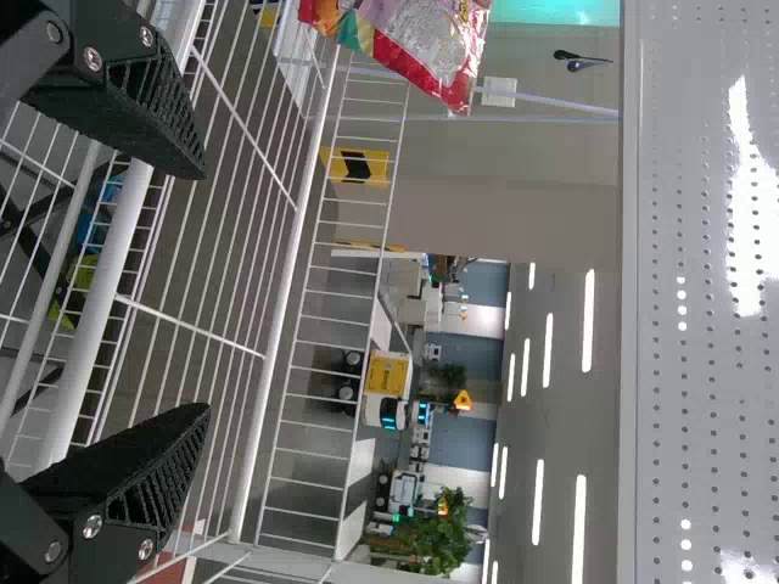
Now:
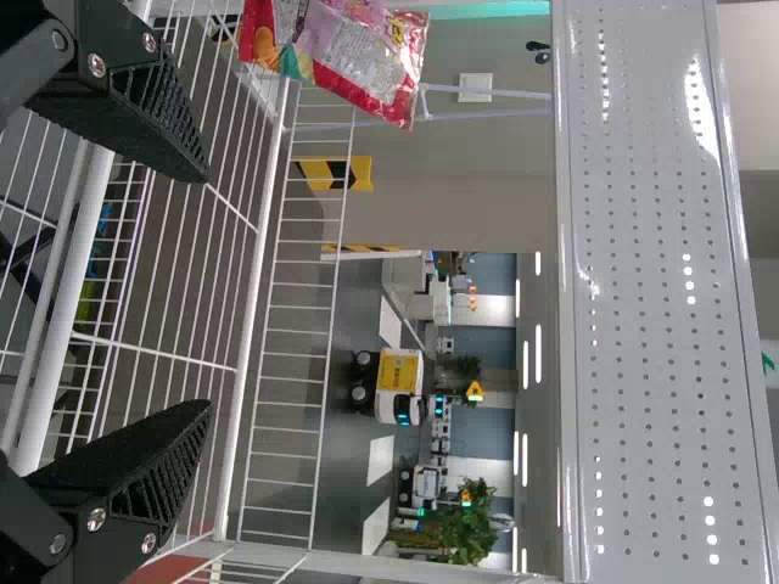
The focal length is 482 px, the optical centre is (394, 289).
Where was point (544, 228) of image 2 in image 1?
[554, 240]
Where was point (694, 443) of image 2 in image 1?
[763, 473]
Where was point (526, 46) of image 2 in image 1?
[554, 55]
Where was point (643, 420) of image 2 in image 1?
[707, 443]
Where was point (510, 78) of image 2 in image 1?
[534, 85]
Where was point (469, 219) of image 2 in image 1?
[479, 225]
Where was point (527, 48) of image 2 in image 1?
[555, 56]
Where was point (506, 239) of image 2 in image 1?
[514, 248]
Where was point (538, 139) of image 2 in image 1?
[559, 149]
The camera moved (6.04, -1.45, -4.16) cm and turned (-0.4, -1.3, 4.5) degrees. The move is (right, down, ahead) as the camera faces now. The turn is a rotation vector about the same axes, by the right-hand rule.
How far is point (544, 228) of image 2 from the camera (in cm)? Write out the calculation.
Same point in image 1: (554, 240)
Lens distortion: small
Corrected for the turn = (554, 240) rotated by (0.4, 1.3, -4.5) degrees = (562, 223)
Disparity in x = 562 - 544 = 18 px
Pixels from centre = 562 - 394 = 168 px
Depth = (focal length * move right - pixels from centre * move ahead) / disparity = (482 * 6.04 - 168 * (-4.16)) / 18 = (2911.28 - (-698.88)) / 18 = 3610.16 / 18 = 200.6 cm
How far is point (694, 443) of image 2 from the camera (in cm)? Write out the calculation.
Same point in image 1: (763, 473)
Lens distortion: small
Corrected for the turn = (763, 473) rotated by (0.4, 1.3, -4.5) degrees = (793, 442)
Disparity in x = 793 - 694 = 99 px
Pixels from centre = 793 - 394 = 399 px
Depth = (focal length * move right - pixels from centre * move ahead) / disparity = (482 * 6.04 - 399 * (-4.16)) / 99 = (2911.28 - (-1659.84)) / 99 = 4571.12 / 99 = 46.2 cm
